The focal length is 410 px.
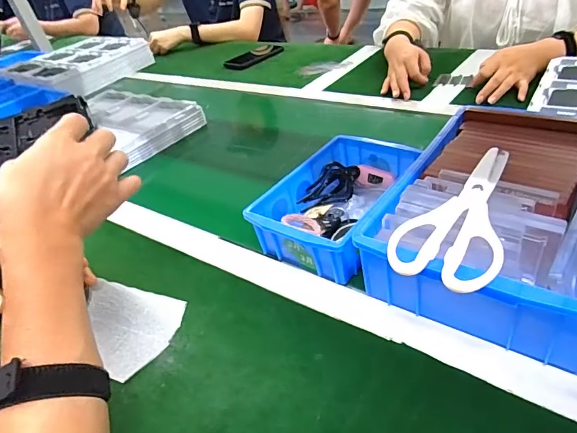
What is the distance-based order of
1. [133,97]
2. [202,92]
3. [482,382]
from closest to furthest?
[482,382]
[133,97]
[202,92]

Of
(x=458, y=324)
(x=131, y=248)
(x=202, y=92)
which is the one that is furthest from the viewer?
(x=202, y=92)

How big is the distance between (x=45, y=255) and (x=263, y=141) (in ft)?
4.603

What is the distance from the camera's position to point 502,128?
1.536ft

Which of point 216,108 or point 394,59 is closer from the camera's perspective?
point 394,59

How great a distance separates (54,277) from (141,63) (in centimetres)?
110.4

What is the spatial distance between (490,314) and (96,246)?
492mm

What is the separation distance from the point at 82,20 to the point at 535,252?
81.69 inches

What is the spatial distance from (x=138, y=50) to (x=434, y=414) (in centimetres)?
127.2

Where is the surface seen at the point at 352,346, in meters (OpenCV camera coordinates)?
(0.057, 0.116, 0.362)

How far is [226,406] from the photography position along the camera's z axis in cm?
34.7

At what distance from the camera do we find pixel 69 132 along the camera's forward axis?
0.339m

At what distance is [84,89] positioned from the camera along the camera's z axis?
111.8cm

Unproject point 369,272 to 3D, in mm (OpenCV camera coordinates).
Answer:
(76, 52, 381)

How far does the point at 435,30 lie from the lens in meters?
0.934

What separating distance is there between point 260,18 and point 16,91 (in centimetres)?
71.0

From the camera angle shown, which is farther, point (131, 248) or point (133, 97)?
point (133, 97)

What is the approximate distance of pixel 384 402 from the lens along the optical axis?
0.316 m

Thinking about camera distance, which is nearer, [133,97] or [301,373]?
[301,373]

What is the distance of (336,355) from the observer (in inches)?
14.16

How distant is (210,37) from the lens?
1.330 metres

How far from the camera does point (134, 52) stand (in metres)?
1.249

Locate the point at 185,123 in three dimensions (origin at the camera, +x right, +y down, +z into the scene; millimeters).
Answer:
(-189, -172, 796)
